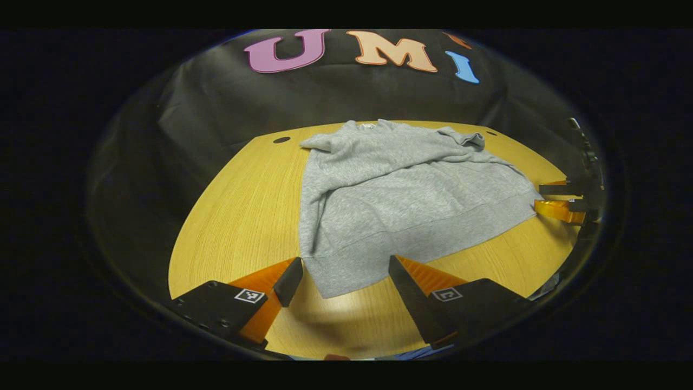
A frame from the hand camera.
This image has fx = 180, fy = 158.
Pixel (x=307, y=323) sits 10.8 centimeters from the camera.
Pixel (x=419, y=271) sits 10.5 centimeters from the camera.
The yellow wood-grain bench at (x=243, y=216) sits 21.1 centimeters from the camera.
